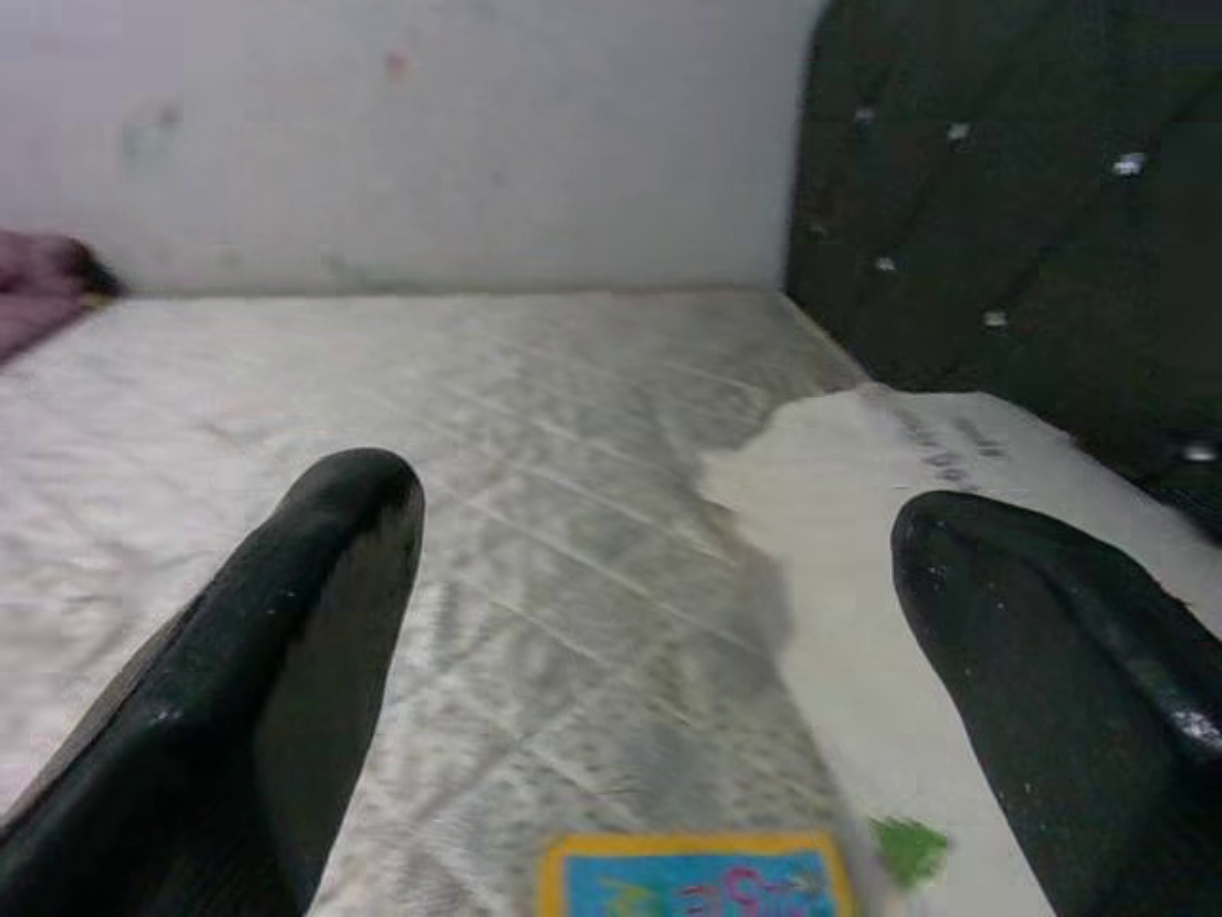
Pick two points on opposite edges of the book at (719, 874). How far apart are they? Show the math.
True size: about 19.1 cm
Endpoints: (537, 874), (848, 874)
Size in the image = 848 - 537 = 311 px
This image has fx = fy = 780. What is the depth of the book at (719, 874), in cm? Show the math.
Depth = focal length * true size / size in the image = 780 * 19.1 / 311 = 47.9 cm
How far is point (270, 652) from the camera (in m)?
0.063
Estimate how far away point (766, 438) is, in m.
0.770
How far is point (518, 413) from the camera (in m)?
1.020
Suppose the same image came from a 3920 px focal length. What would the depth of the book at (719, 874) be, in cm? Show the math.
Depth = focal length * true size / size in the image = 3920 * 19.1 / 311 = 240.7 cm
